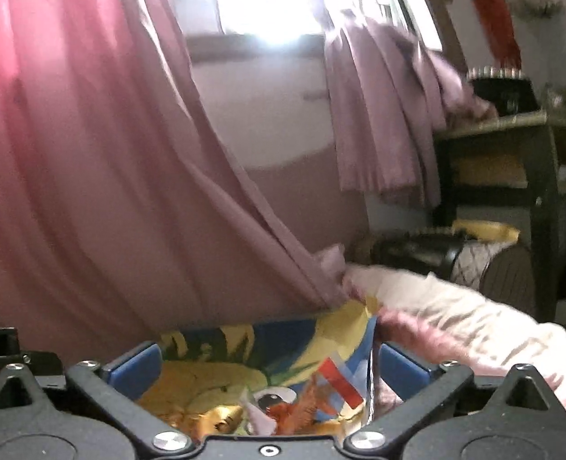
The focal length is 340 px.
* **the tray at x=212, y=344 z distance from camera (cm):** 50
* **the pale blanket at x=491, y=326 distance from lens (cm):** 29
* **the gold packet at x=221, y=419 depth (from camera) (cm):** 30
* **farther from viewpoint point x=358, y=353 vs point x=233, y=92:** point x=233, y=92
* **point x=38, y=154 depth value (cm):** 48
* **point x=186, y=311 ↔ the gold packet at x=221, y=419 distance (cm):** 26
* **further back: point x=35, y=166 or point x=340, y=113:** point x=340, y=113
